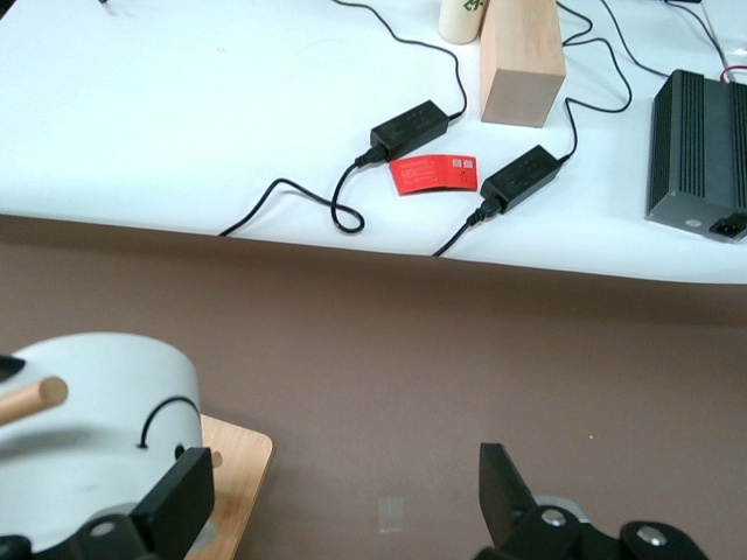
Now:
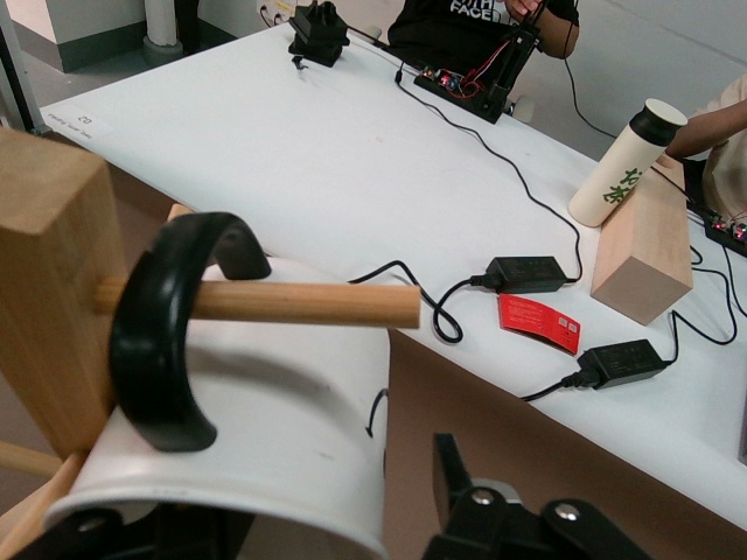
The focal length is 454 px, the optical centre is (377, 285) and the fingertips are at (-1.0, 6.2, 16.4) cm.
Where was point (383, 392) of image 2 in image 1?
[164, 403]
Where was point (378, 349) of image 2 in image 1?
[150, 372]
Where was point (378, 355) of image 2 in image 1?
[150, 377]
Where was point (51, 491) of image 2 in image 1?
out of view
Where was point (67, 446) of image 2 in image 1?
out of view
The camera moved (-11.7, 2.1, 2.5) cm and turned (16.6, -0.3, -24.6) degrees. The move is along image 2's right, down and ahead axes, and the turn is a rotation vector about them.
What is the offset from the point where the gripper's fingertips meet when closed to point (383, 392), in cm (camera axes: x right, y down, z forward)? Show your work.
Same point in image 1: (164, 403)
Lens distortion: small
With the camera's turn undone = (164, 403) rotated by (-16.6, 0.3, 24.6) degrees = (85, 439)
Shift in x = 85 - 383 = -298 px
Pixels from centre = 85 - 377 = -292 px
Depth = (focal length * move right - pixels from centre * move ahead) / shift = (454 * (-11.7) - (-292) * 2.5) / (-298) = (-5311.8 - (-730)) / (-298) = -4581.8 / (-298) = 15.4 cm
Right of the camera = (x - centre x) * depth / focal length = (383 - 377) * 15.4 / 454 = 0.2 cm
Down from the camera = (y - centre y) * depth / focal length = (392 - 285) * 15.4 / 454 = 3.6 cm
Offset = (right, down, depth) - fingertips = (0.2, 3.6, 15.4) - (-1.0, 6.2, 16.4) = (1.2, -2.6, -1.0) cm
Would closing now pinch that exact spot? no
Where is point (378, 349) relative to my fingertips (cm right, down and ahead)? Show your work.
Same point in image 1: (150, 372)
Lens distortion: small
With the camera's turn undone = (150, 372) rotated by (-16.6, 0.3, 24.6) degrees = (92, 401)
Shift in x = 92 - 378 = -286 px
Pixels from centre = 92 - 377 = -285 px
Depth = (focal length * move right - pixels from centre * move ahead) / shift = (454 * (-11.7) - (-285) * 2.5) / (-286) = (-5311.8 - (-712.5)) / (-286) = -4599.3 / (-286) = 16.1 cm
Right of the camera = (x - centre x) * depth / focal length = (378 - 377) * 16.1 / 454 = 0.0 cm
Down from the camera = (y - centre y) * depth / focal length = (349 - 285) * 16.1 / 454 = 2.3 cm
Offset = (right, down, depth) - fingertips = (0.0, 2.3, 16.1) - (-1.0, 6.2, 16.4) = (1.0, -3.9, -0.3) cm
Would closing now pinch that exact spot? no
